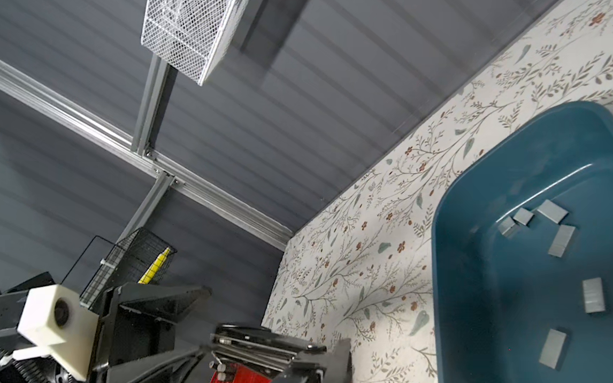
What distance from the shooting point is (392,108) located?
690 mm

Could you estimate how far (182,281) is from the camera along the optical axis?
888 millimetres

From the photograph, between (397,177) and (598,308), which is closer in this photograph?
(598,308)

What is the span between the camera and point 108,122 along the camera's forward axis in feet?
3.051

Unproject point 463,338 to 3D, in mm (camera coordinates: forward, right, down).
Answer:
(282, 127, 112)

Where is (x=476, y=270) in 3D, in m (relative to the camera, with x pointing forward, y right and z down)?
(0.338, 0.164, 0.071)

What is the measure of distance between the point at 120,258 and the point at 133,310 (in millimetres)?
553

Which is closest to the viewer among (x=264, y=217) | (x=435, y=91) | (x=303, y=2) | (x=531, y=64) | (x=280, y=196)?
(x=531, y=64)

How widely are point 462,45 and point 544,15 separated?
113mm

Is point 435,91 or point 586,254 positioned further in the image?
point 435,91

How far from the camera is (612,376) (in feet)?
0.710

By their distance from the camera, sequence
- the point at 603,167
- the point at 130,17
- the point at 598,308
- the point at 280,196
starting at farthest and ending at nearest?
1. the point at 280,196
2. the point at 130,17
3. the point at 603,167
4. the point at 598,308

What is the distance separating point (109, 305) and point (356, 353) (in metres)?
0.305

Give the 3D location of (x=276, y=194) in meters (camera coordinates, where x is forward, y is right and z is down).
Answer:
(0.974, -0.081, 0.010)

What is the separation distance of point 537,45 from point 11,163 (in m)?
1.017

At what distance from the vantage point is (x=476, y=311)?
12.09 inches

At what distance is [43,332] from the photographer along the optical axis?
24.9cm

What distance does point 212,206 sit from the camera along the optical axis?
3.308 feet

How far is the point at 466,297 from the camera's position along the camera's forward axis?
311 millimetres

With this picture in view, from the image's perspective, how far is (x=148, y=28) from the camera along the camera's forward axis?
0.565 meters

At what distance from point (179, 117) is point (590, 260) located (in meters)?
0.813

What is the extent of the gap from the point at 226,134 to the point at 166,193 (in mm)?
250

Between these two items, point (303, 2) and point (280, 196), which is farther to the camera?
point (280, 196)
